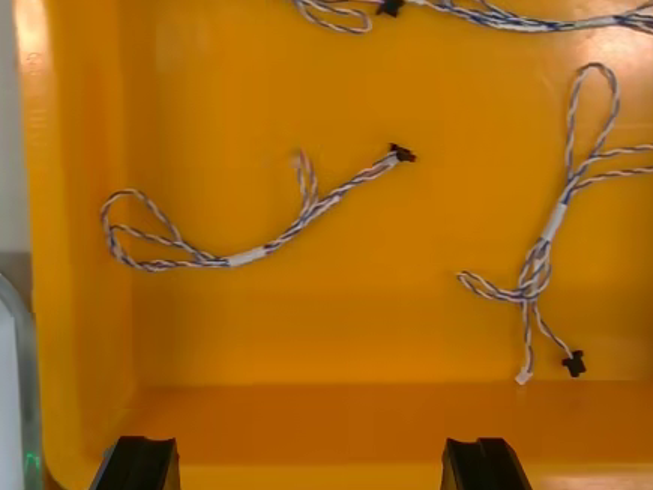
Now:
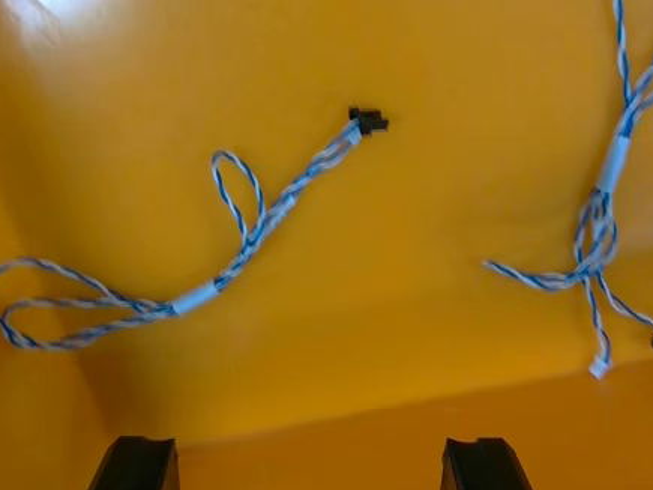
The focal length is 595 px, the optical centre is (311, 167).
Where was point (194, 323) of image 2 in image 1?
[237, 278]
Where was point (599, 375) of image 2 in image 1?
[522, 382]
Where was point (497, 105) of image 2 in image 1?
[486, 165]
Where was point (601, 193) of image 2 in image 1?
[543, 240]
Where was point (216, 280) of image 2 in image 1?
[266, 246]
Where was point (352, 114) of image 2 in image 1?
[392, 148]
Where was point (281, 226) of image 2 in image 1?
[325, 215]
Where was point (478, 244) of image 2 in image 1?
[455, 260]
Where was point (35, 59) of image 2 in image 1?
[191, 60]
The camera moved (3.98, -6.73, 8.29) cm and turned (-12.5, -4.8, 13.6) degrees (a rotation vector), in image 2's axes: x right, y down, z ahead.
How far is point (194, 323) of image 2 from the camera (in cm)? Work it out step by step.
Match in image 1: (237, 278)
Lens distortion: small
Without the rotation = (237, 278) rotated by (12.5, 4.8, -13.6) degrees = (300, 156)
Parallax in y = 156 - 323 = -167 px
Pixels from centre = 156 - 167 = -11 px
Depth = (focal length · move down - pixels from centre · move ahead) / parallax = (595 · (-6.73) - (-11) · 8.29) / (-167) = (-4004.35 - (-91.19)) / (-167) = -3913.16 / (-167) = 23.4 cm
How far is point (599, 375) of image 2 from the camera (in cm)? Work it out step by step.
Match in image 1: (522, 382)
Lens distortion: small
Without the rotation = (522, 382) rotated by (12.5, 4.8, -13.6) degrees = (599, 190)
Parallax in y = 190 - 375 = -185 px
Pixels from centre = 190 - 167 = 23 px
Depth = (focal length · move down - pixels from centre · move ahead) / parallax = (595 · (-6.73) - 23 · 8.29) / (-185) = (-4004.35 - 190.67) / (-185) = -4195.02 / (-185) = 22.7 cm
